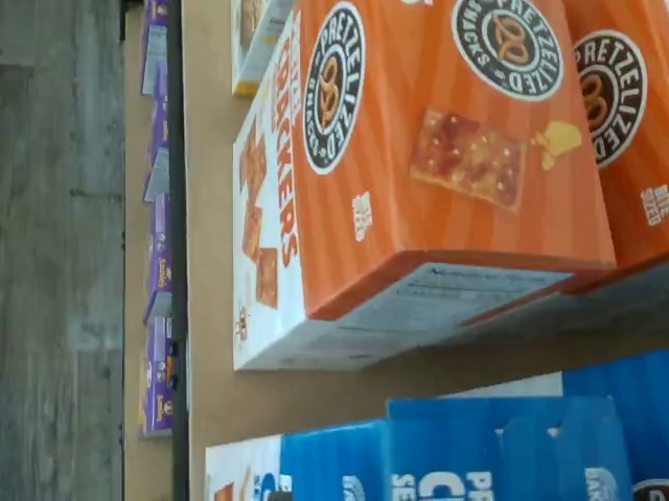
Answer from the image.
Query: i need the depth for the spot at pixel (116, 164)
(Unit: inches) Return JSON.
Result: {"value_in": 43.7}
Query: How much distance separates the camera from the spot at pixel (484, 96) (inches)? Return JSON.
Result: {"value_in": 7.2}
Query: At what distance from the camera does the spot at pixel (342, 152) appear (inches)? Return JSON.
Result: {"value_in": 7.9}
Query: Of the spot at pixel (191, 415) and the spot at pixel (234, 56), which is a longer way from the camera? Return JSON.
Result: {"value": "spot at pixel (234, 56)"}
